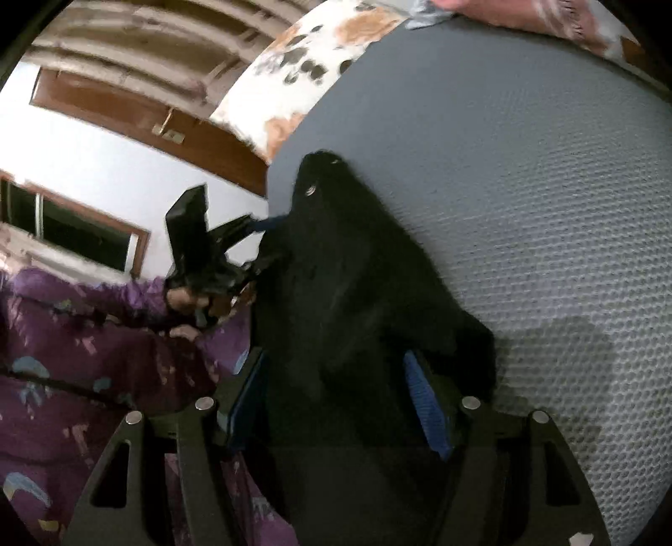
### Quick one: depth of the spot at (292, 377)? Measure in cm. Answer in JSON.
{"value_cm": 20.9}

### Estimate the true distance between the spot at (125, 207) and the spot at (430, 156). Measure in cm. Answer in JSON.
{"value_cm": 152.1}

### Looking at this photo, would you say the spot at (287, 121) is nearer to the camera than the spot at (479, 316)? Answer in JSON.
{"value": false}

